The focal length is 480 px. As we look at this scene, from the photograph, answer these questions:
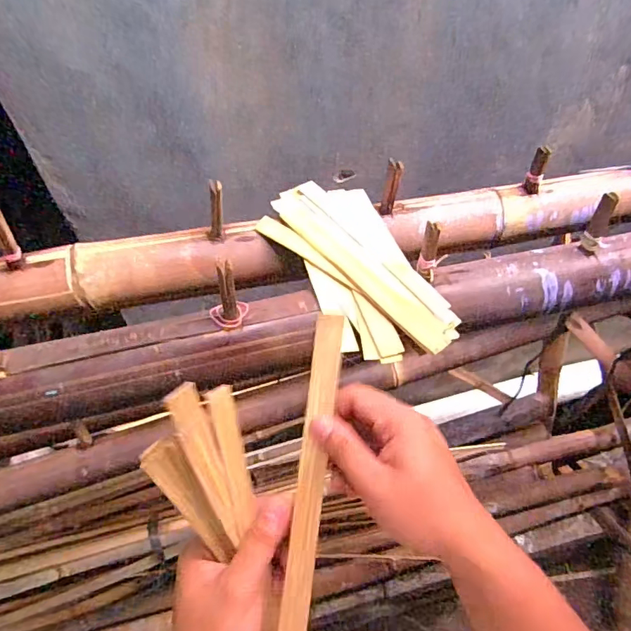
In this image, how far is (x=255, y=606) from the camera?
1.004ft

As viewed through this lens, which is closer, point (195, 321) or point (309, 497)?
point (309, 497)

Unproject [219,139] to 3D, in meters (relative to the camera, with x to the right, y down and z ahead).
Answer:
(-0.127, -0.238, 0.672)

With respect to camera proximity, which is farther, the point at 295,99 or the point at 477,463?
the point at 477,463

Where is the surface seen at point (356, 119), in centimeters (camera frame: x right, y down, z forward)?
(6.1, -27.8, 69.2)

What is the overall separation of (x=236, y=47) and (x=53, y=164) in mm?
288

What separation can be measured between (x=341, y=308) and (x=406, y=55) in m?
0.408

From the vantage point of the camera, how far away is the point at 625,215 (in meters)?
0.586

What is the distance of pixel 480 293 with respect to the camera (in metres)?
0.460

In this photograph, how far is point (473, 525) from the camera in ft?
0.989

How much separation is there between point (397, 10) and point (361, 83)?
9.4 cm

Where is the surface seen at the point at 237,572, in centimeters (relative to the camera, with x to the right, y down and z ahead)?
(-5.0, 16.8, 30.8)

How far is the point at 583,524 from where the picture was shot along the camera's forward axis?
3.644 ft

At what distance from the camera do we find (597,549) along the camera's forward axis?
50.00 inches

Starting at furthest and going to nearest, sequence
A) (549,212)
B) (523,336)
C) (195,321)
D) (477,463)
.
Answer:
1. (477,463)
2. (523,336)
3. (549,212)
4. (195,321)

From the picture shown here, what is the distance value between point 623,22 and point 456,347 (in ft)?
1.695

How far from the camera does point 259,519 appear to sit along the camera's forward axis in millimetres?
329

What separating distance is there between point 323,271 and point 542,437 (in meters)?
0.981

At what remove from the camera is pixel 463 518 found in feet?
0.987

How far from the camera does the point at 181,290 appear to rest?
19.79 inches

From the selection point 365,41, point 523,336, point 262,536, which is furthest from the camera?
point 523,336

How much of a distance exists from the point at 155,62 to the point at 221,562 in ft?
1.805

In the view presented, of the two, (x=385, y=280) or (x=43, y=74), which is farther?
(x=43, y=74)
